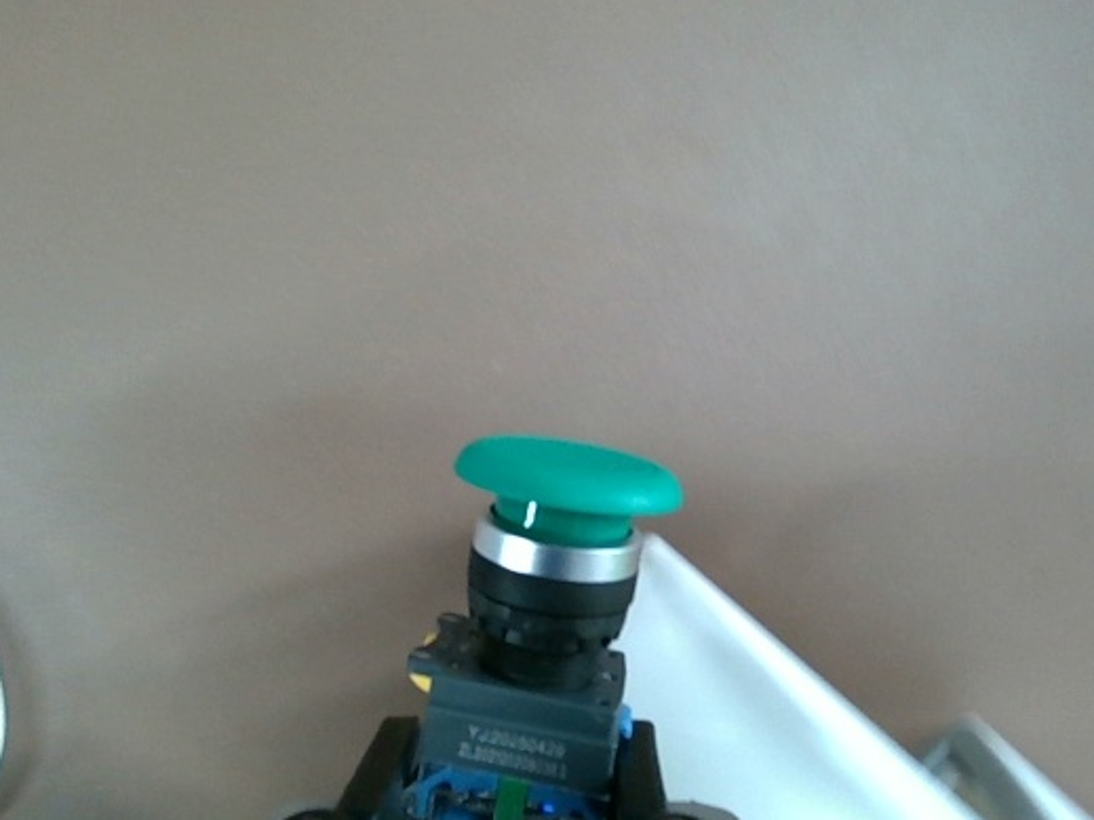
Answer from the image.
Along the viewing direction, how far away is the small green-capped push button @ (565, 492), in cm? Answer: 13.0 cm.
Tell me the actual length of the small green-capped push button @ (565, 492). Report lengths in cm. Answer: 3.7 cm.
